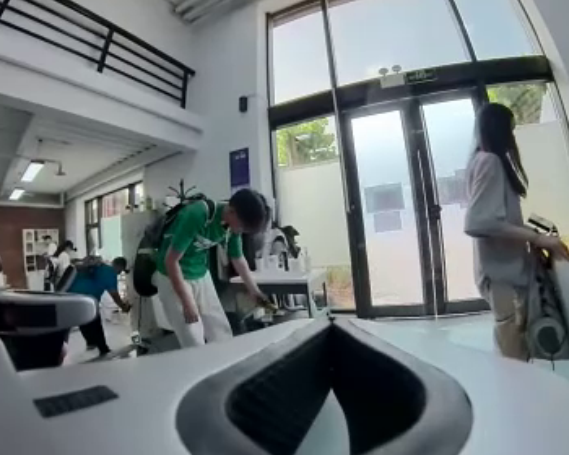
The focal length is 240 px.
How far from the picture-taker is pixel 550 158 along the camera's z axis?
5.125ft

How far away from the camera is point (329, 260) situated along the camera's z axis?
2825 millimetres

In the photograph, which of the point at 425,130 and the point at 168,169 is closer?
the point at 425,130

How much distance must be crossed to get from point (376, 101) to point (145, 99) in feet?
9.01

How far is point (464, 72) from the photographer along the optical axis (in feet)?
6.25

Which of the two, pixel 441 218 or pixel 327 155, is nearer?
pixel 441 218

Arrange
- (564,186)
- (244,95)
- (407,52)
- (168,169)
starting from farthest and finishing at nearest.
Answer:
1. (168,169)
2. (244,95)
3. (407,52)
4. (564,186)

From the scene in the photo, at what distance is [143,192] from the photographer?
3974mm

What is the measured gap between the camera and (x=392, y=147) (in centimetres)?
241.4

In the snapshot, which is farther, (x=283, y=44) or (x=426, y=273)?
(x=283, y=44)

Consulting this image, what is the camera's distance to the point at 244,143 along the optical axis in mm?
2969

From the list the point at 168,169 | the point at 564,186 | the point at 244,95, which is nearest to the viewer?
the point at 564,186

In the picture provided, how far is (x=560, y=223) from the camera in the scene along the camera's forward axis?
155.3cm

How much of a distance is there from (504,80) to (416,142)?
1.29m

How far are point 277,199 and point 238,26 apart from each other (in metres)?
2.74

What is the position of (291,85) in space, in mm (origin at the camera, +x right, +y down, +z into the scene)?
(41, -1916, 3015)

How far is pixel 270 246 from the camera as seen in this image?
2.54m

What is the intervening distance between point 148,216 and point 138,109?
140.4 cm

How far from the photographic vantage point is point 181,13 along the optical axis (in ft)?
10.60

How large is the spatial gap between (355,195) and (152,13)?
4.07 meters

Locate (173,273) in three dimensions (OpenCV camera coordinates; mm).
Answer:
(-652, 273, 1427)

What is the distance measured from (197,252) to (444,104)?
2757 millimetres

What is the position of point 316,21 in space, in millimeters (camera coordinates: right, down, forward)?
(332, -2933, 2806)
